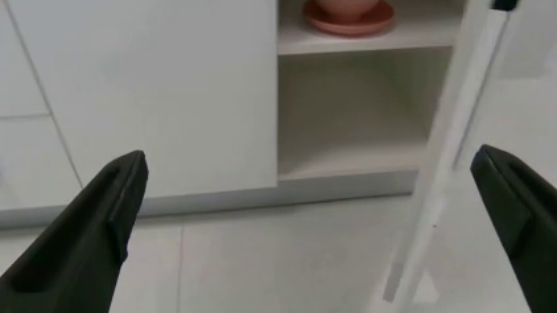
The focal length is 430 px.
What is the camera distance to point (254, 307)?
79.3cm

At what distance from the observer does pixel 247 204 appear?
981mm

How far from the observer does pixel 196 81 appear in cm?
73.9

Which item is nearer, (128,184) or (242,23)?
(128,184)

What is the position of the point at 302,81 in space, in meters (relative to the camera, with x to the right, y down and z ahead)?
(0.064, -0.195, 1.145)

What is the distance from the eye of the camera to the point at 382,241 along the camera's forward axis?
0.913 m

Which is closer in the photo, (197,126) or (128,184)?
(128,184)

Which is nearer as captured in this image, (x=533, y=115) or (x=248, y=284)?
(x=248, y=284)

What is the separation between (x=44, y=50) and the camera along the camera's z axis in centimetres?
67.6

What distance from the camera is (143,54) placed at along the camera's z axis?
698mm

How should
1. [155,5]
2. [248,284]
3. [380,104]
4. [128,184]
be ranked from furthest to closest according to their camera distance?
[380,104] > [248,284] > [155,5] > [128,184]

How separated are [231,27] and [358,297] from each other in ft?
1.770

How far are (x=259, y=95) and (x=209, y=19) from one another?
158mm

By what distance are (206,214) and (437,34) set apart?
0.596 meters

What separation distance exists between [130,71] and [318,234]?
49.8 centimetres

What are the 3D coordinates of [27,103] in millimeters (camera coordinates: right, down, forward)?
(-419, -87, 723)

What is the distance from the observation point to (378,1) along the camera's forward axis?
805 millimetres

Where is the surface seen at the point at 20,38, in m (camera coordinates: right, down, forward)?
(-0.389, -0.176, 0.662)

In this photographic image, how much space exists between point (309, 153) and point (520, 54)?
0.925 m

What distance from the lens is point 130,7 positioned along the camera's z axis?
0.655 meters

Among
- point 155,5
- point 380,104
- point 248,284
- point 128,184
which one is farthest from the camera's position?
point 380,104

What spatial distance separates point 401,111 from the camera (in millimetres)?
1060

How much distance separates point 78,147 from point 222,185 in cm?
27.5
